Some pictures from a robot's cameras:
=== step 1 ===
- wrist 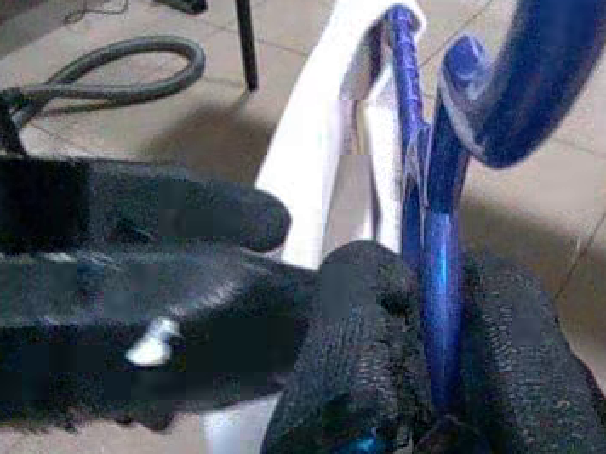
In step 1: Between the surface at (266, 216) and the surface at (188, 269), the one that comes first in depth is the surface at (188, 269).
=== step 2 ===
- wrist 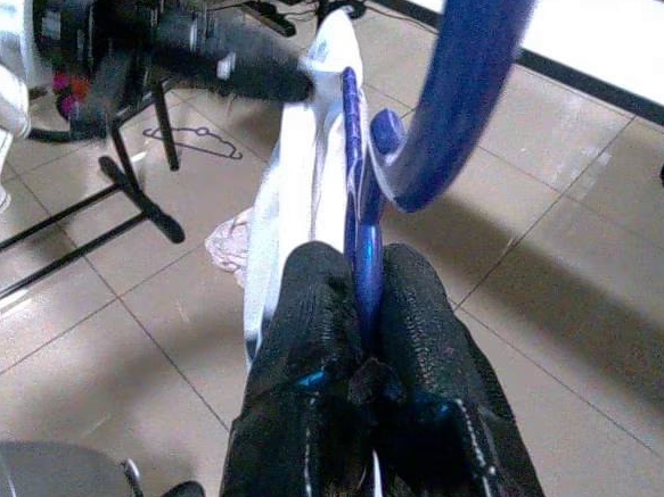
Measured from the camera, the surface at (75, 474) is 46.6 cm away.
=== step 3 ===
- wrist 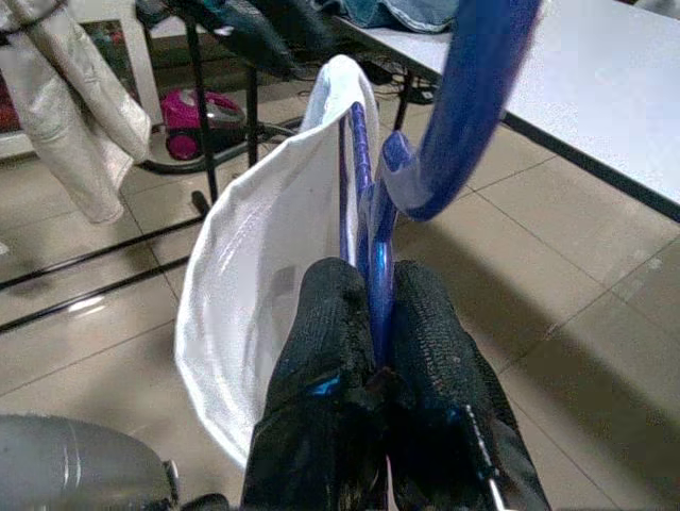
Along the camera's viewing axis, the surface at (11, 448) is 35.8 cm out.
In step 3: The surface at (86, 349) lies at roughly 104.8 cm from the camera.
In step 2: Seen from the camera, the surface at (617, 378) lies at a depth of 100.4 cm.
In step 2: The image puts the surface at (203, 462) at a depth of 86.4 cm.
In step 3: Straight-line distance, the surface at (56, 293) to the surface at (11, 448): 96.1 cm.
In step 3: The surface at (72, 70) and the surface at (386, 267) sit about 94.9 cm from each other.
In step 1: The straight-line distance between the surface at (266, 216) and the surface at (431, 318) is 10.6 cm.
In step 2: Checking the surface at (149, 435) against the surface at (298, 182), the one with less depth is the surface at (298, 182).
